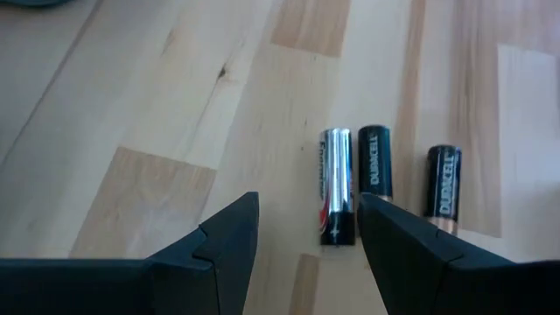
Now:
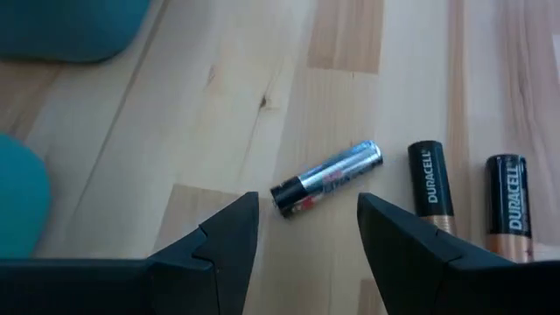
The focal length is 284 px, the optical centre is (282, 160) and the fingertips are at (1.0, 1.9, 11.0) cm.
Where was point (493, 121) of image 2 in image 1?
[439, 113]
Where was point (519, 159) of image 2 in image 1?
[456, 151]
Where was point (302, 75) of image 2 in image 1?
[265, 50]
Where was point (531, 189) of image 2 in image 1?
[462, 178]
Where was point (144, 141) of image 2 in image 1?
[89, 100]
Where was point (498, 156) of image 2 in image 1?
[439, 146]
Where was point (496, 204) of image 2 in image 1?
[432, 189]
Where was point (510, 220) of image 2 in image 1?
[441, 205]
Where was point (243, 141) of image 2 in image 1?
[198, 109]
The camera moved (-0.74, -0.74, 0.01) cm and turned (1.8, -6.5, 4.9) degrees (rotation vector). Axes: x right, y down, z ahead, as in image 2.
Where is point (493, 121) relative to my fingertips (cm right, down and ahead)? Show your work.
Match in image 1: (439, 113)
Lens distortion: small
With the camera's turn undone = (439, 113) rotated by (-1.8, 6.5, -4.9) degrees = (478, 104)
Shift in y = 104 - 121 = -17 px
Pixels from centre = 104 - 160 = -56 px
Depth = (focal length * move down - pixels from centre * move ahead) / shift = (284 * (-0.74) - (-56) * 0.01) / (-17) = (-210.16 - (-0.56)) / (-17) = -209.6 / (-17) = 12.3 cm
Right of the camera = (x - centre x) * depth / focal length = (493 - 282) * 12.3 / 284 = 9.1 cm
Down from the camera = (y - centre y) * depth / focal length = (121 - 160) * 12.3 / 284 = -1.7 cm
From the fingertips = (right, down, depth) - fingertips = (9.1, -1.7, 12.3) - (1.0, 1.9, 11.0) = (8.1, -3.6, 1.3) cm
If I closed now, would that point be between the fingertips? no
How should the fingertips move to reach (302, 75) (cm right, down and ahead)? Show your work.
Match in image 1: (265, 50)
Lens distortion: small
With the camera's turn undone = (265, 50) rotated by (-1.8, 6.5, -4.9) degrees = (288, 61)
Shift in x = 288 - 302 = -14 px
Pixels from centre = 288 - 282 = 6 px
Depth = (focal length * move right - pixels from centre * move ahead) / shift = (284 * (-0.74) - 6 * 0.01) / (-14) = (-210.16 - 0.06) / (-14) = -210.22 / (-14) = 15.0 cm
Right of the camera = (x - centre x) * depth / focal length = (302 - 282) * 15.0 / 284 = 1.1 cm
Down from the camera = (y - centre y) * depth / focal length = (75 - 160) * 15.0 / 284 = -4.5 cm
From the fingertips = (right, down, depth) - fingertips = (1.1, -4.5, 15.0) - (1.0, 1.9, 11.0) = (0.1, -6.4, 4.0) cm
If I closed now, would that point be between the fingertips? no
